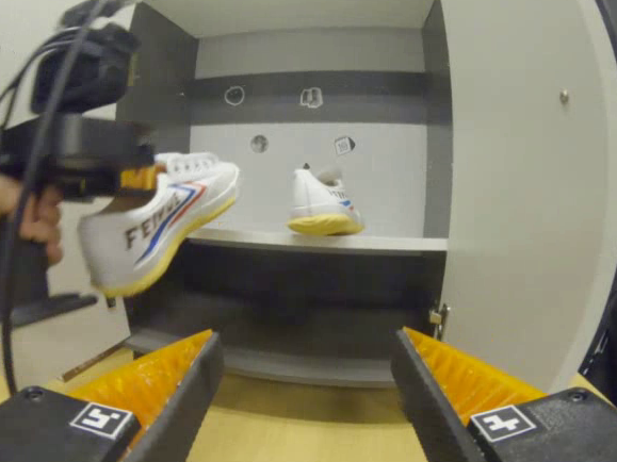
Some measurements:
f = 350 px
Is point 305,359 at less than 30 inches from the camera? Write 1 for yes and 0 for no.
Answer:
1
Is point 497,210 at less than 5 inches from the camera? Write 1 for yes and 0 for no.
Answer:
0
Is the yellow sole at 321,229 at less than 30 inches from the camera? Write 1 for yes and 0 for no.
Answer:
1
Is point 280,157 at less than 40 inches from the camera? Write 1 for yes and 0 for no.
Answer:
1
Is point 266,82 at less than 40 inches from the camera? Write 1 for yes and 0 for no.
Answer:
1
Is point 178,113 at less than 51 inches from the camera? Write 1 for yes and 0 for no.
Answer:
1
